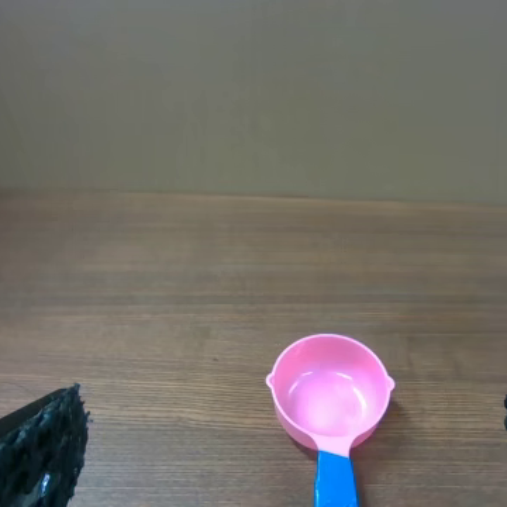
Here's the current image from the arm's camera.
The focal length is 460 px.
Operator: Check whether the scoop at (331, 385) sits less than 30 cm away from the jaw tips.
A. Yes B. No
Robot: A
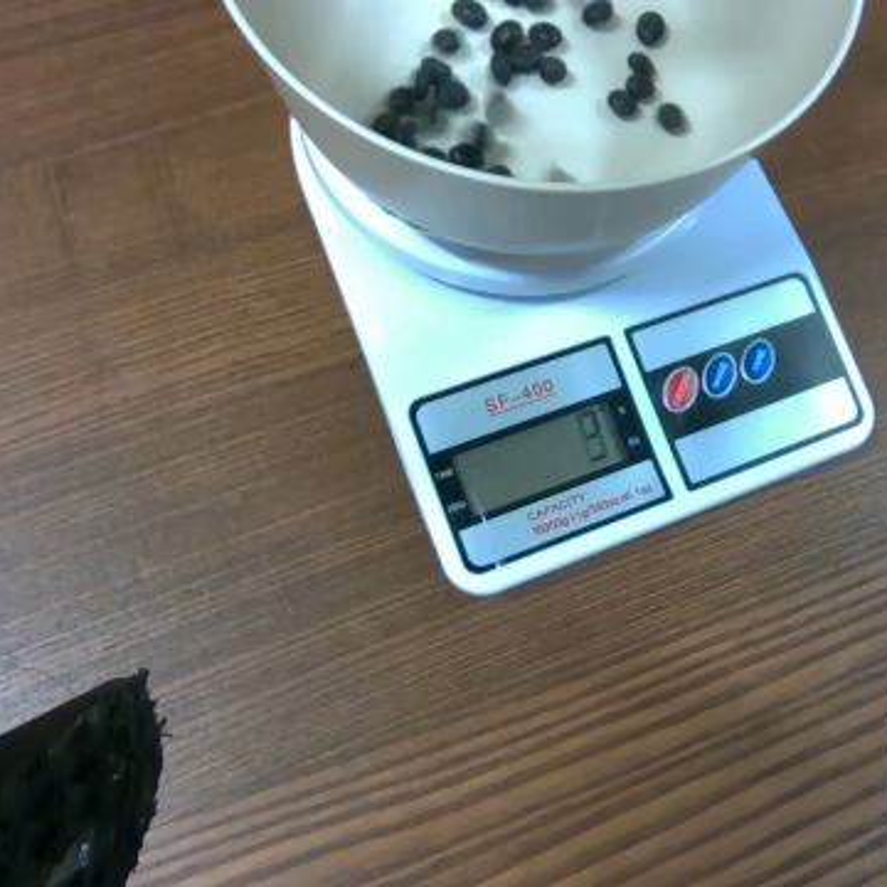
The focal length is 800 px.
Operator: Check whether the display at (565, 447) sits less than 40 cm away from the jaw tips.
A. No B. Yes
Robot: B
